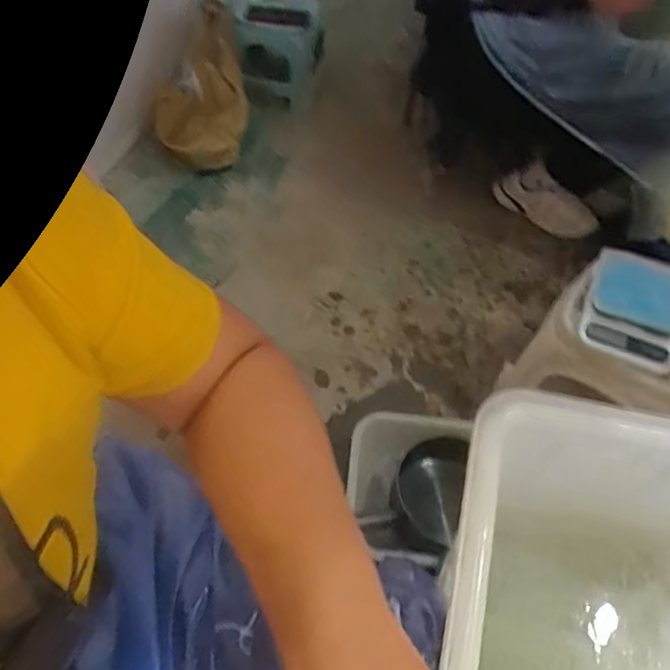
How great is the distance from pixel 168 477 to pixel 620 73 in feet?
1.77

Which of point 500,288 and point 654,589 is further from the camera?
point 500,288

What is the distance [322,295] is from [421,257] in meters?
0.19

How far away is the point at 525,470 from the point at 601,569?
0.15m

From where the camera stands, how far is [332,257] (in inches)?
46.09

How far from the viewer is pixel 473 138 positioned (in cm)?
97.2

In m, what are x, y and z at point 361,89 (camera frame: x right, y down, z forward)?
(0.064, -0.585, 1.373)

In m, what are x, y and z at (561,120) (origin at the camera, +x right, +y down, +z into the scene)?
(0.275, -0.260, 0.699)

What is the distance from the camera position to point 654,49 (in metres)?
0.44

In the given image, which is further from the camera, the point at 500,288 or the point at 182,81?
the point at 182,81

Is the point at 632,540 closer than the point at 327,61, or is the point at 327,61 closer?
the point at 632,540

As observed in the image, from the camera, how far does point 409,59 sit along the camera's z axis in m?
1.18

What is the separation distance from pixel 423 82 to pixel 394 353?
55.9 centimetres

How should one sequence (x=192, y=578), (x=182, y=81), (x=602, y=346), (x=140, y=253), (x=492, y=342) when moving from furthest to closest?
1. (x=182, y=81)
2. (x=492, y=342)
3. (x=602, y=346)
4. (x=192, y=578)
5. (x=140, y=253)

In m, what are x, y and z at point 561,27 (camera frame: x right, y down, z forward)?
(0.200, -0.272, 0.509)

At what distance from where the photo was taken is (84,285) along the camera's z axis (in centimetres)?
24.6

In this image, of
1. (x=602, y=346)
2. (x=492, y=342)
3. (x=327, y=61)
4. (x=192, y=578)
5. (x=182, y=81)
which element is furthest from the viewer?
(x=327, y=61)

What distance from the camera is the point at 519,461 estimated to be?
0.59 m

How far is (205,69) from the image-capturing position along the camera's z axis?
115.7cm

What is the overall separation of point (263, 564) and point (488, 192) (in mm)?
881

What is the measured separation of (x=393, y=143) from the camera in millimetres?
1286

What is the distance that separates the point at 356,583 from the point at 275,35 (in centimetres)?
137.6

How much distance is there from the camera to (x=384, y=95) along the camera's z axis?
4.267 ft
